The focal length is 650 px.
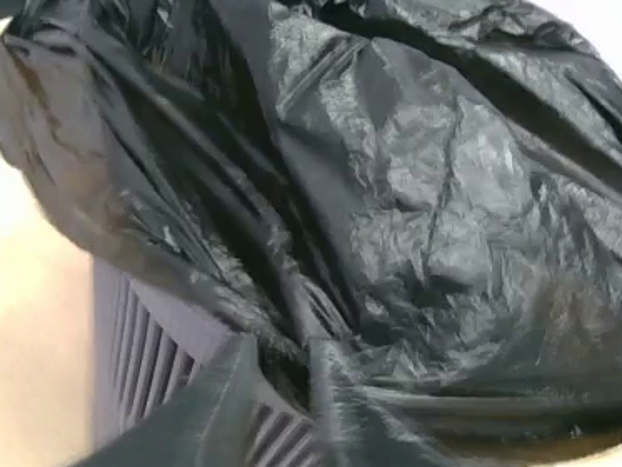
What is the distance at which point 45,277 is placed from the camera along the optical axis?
481 millimetres

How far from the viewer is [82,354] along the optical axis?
45.2cm

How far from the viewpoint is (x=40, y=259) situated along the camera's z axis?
0.490 meters

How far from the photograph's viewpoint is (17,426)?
1.336 ft

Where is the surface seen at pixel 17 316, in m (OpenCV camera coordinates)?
(-0.206, 0.058, 0.455)

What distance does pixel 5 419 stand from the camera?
1.339 feet

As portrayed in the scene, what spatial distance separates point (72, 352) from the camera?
0.451m

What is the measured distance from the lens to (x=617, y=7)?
2.324 feet

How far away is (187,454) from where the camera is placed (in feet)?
0.279

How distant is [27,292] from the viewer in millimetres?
469
